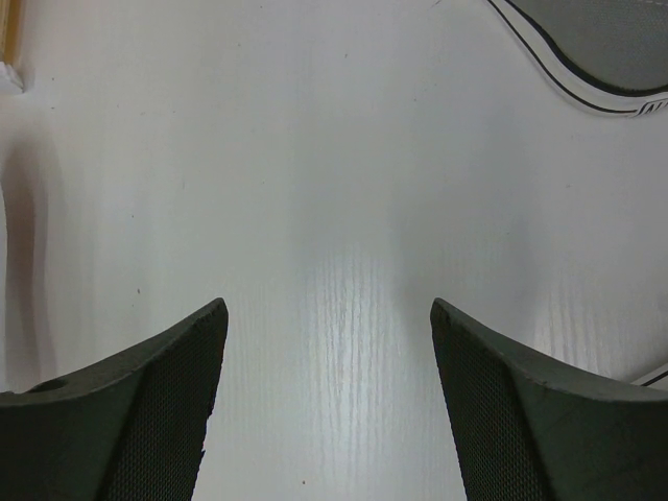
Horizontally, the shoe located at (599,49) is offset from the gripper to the right.
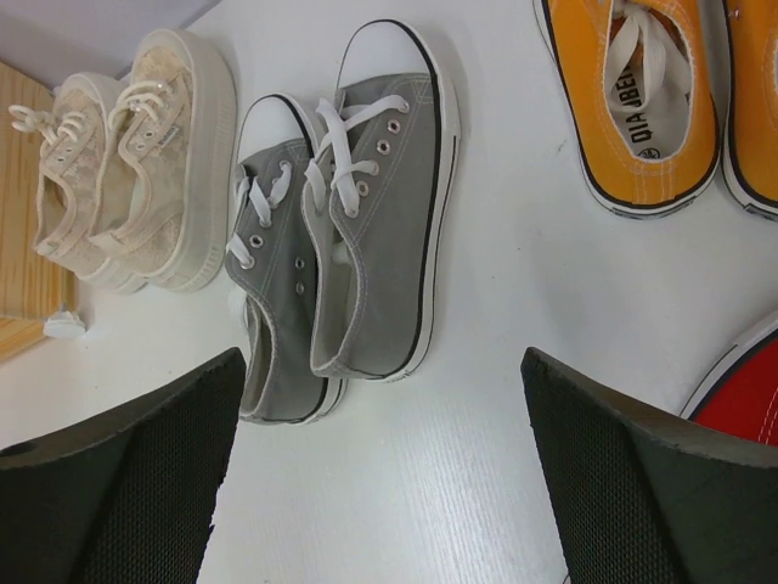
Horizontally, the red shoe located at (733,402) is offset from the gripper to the right.
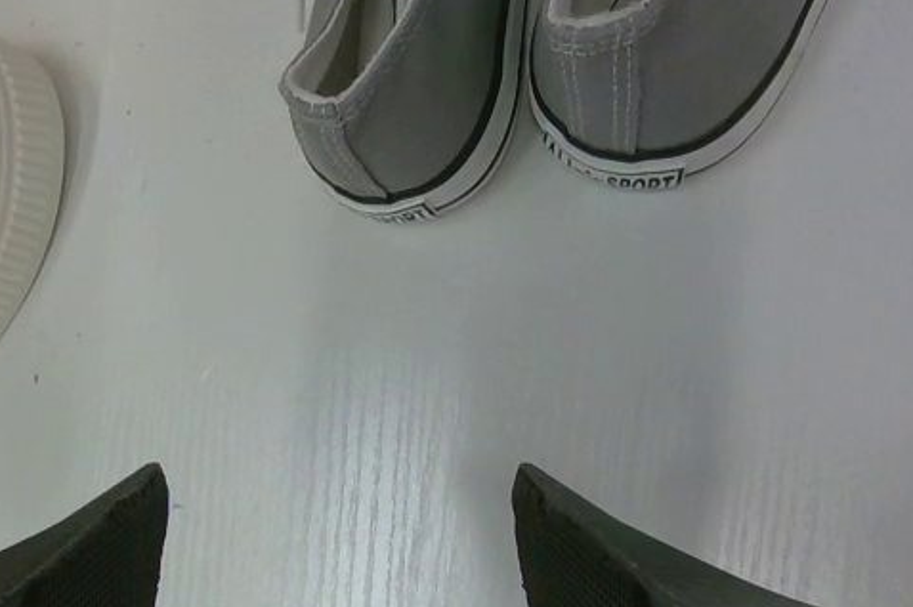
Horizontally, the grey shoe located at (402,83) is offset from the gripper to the right.
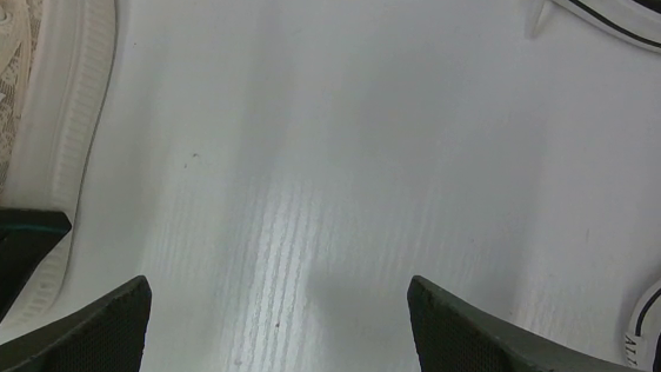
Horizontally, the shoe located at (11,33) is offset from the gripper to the left.
